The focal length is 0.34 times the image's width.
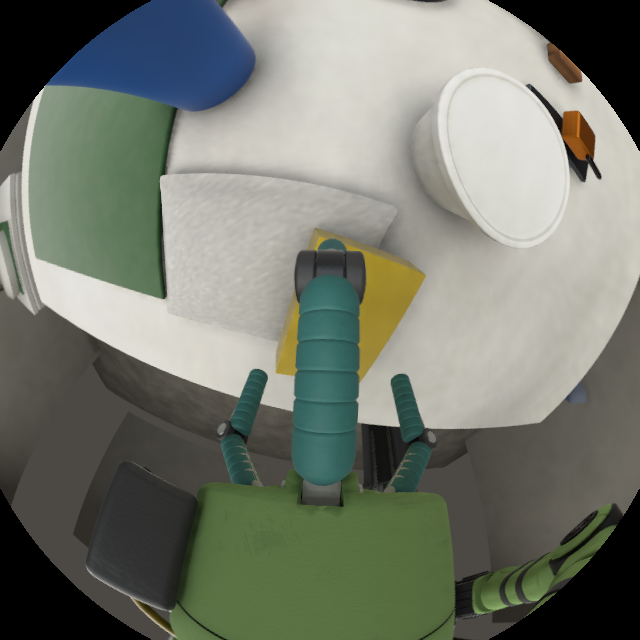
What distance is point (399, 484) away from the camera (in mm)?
72

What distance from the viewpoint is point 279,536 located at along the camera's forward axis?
0.024m

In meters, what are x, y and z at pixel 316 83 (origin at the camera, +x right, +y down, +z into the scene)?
(-0.003, -0.196, 0.103)

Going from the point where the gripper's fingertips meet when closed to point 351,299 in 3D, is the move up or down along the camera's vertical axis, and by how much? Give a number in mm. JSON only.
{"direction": "up", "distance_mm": 20}

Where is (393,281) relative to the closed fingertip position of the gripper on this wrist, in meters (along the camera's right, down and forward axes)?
(0.049, -0.045, 0.023)

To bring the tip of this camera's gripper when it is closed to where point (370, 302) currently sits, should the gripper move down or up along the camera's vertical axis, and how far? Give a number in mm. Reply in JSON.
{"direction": "up", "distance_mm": 29}

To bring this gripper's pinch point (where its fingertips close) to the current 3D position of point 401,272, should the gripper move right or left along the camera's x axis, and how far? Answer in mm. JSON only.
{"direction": "right", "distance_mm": 54}

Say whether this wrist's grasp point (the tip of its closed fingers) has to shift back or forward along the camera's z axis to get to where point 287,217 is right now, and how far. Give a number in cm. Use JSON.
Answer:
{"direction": "forward", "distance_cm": 1.9}

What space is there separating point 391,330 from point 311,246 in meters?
0.099

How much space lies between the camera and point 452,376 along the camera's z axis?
0.894ft

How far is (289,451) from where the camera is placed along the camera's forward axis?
7.700ft

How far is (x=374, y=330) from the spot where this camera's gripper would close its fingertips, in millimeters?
64

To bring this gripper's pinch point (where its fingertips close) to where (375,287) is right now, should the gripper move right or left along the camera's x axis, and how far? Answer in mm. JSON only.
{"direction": "right", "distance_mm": 35}

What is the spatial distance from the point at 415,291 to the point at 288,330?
4.18 inches

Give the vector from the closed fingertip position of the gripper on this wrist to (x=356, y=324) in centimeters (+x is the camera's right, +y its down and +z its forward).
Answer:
(0.1, -1.5, -8.7)

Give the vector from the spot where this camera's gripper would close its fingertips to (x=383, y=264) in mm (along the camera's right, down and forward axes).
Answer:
(39, -55, 14)

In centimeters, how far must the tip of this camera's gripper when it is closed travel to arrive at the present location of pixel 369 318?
5.5

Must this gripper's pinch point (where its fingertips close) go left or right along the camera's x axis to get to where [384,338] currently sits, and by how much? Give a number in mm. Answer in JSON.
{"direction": "right", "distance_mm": 51}

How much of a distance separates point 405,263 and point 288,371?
139mm

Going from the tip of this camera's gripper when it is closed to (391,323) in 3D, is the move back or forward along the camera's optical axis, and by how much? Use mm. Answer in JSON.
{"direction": "forward", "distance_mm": 47}
